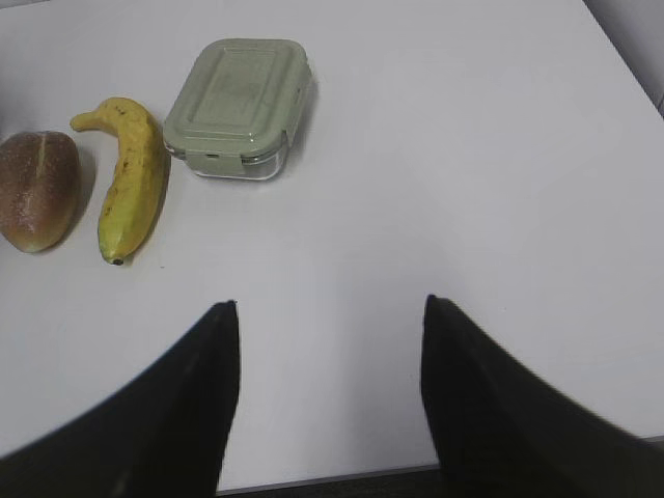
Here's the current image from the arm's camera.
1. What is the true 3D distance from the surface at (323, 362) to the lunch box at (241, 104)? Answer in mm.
About 218 millimeters apart.
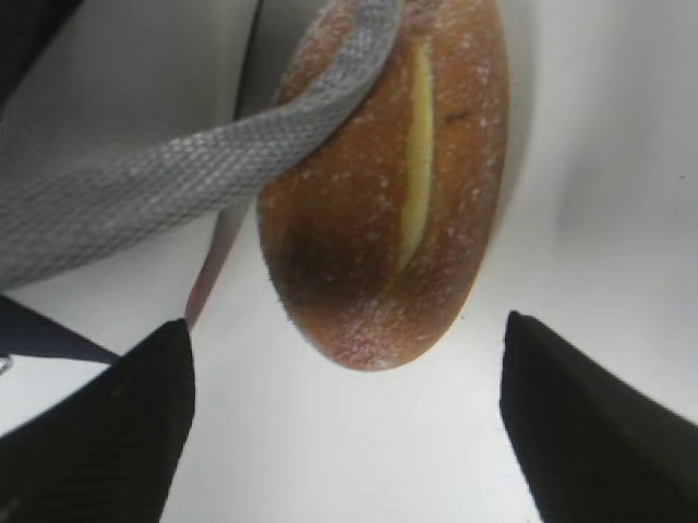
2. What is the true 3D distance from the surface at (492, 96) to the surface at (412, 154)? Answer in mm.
About 24 millimeters apart.
